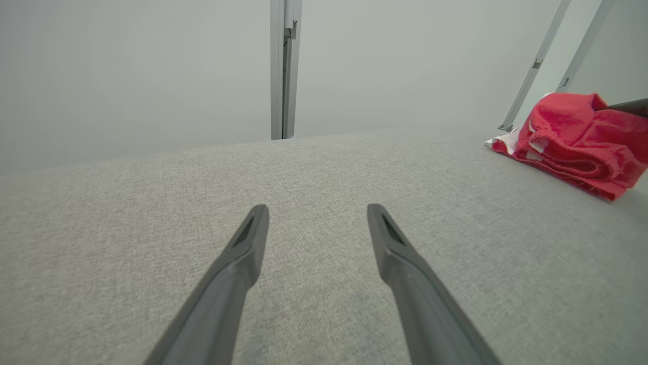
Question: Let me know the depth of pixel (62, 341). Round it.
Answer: 0.10 metres

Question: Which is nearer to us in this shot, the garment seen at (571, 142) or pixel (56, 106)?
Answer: The garment seen at (571, 142)

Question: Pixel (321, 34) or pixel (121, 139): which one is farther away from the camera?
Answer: Pixel (321, 34)

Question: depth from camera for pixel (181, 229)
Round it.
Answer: 0.16 metres

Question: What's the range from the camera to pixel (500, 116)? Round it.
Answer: 1.03 metres

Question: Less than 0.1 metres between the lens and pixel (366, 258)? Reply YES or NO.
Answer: NO

